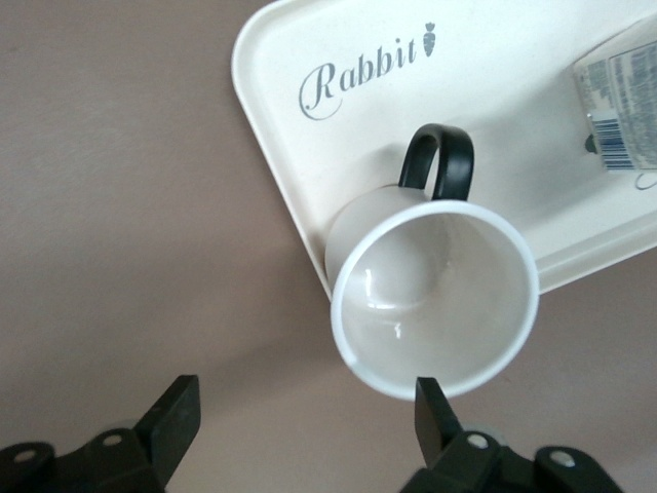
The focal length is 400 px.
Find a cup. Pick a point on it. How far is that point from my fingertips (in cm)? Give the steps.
Where the fingertips would meet: at (306, 401), depth: about 16.4 cm
Cup: at (434, 277), depth: about 26.5 cm
Ahead = object depth - fingertip depth = 26.5 - 16.4 = 10.1 cm
Right of the fingertips: about 7.9 cm
Down from the fingertips: about -4.4 cm
Straight-line distance = sqrt(ahead^2 + right^2 + down^2) = sqrt(10.1^2 + 7.9^2 + (-4.4)^2) = 13.6 cm
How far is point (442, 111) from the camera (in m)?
0.236
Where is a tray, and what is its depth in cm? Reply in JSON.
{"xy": [339, 79], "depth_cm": 22.5}
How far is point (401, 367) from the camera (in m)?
0.208
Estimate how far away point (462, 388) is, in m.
0.190
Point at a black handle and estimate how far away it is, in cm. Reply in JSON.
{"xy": [457, 153], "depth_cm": 17.1}
